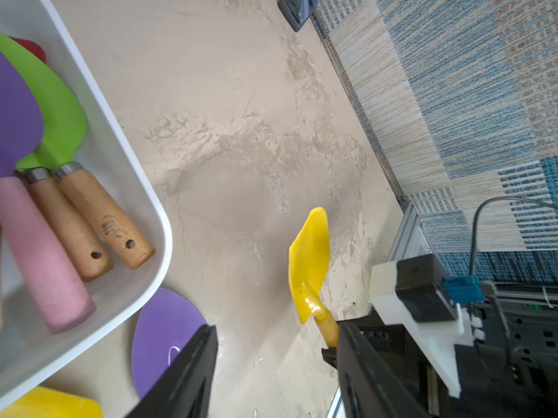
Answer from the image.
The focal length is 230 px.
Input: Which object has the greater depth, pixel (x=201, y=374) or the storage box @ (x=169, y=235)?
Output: The storage box @ (x=169, y=235) is the farther one.
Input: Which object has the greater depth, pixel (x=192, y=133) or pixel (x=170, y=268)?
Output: Pixel (x=192, y=133) is the farther one.
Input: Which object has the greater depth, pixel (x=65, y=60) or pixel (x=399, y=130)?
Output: Pixel (x=399, y=130) is the farther one.
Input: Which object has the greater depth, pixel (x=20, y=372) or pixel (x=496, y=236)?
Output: Pixel (x=496, y=236) is the farther one.
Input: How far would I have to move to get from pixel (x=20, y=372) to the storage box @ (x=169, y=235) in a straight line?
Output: I get 101 mm.
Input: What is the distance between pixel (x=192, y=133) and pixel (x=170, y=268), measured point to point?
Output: I'd say 144 mm.
